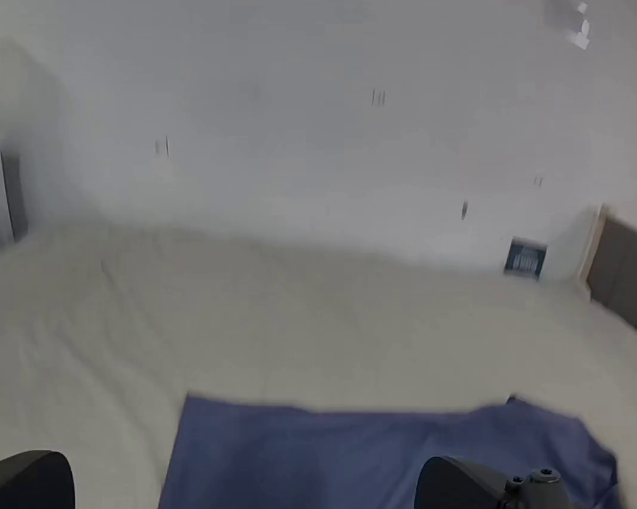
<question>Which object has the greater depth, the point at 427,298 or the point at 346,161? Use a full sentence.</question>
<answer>For the point at 427,298 versus the point at 346,161, the deeper object is the point at 346,161.</answer>
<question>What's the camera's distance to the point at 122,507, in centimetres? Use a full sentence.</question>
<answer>The z-distance from the camera to the point at 122,507 is 22.8 centimetres.</answer>
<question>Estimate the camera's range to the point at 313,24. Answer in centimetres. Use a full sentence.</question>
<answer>Seen from the camera, the point at 313,24 lies at a depth of 85.8 centimetres.</answer>
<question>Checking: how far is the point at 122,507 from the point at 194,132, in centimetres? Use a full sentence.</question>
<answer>The vector from the point at 122,507 to the point at 194,132 has a length of 97.2 centimetres.</answer>
